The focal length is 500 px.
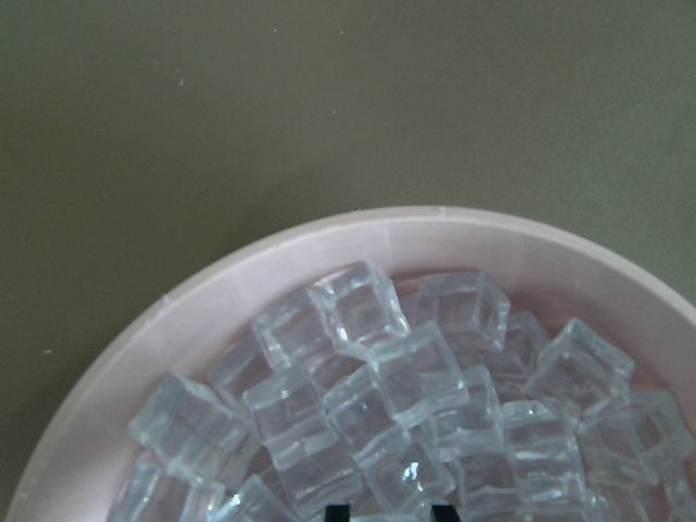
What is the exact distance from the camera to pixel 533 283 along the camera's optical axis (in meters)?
0.155

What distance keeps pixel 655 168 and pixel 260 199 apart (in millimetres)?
180

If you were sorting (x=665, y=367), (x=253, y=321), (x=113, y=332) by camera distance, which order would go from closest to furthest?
(x=665, y=367), (x=253, y=321), (x=113, y=332)

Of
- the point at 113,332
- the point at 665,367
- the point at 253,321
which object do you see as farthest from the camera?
the point at 113,332

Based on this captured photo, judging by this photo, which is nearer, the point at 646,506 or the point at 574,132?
the point at 646,506

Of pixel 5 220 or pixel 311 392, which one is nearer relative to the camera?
pixel 311 392

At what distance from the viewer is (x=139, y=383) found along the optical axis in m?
0.147

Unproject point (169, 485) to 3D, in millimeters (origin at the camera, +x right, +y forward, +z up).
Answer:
(-59, 164, -74)

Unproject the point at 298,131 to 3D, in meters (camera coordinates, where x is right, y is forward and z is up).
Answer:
(-0.023, 0.224, 0.057)

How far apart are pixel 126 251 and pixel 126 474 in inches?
3.70

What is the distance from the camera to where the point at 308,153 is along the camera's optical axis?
0.735 feet

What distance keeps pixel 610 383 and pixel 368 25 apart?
0.584ft

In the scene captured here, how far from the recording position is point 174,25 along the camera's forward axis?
0.225 metres

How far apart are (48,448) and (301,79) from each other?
0.564 ft

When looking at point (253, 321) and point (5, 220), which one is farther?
point (5, 220)

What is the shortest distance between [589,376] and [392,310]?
6.4cm

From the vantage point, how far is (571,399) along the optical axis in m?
0.157

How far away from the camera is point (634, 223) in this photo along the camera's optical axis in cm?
22.8

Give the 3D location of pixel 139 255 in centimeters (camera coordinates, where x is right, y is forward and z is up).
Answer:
(-9.1, 21.8, 0.2)

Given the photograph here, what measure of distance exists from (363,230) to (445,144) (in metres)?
0.119

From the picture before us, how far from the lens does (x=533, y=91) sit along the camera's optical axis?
23.0cm

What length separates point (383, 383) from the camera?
0.533 ft

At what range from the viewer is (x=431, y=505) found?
165 mm
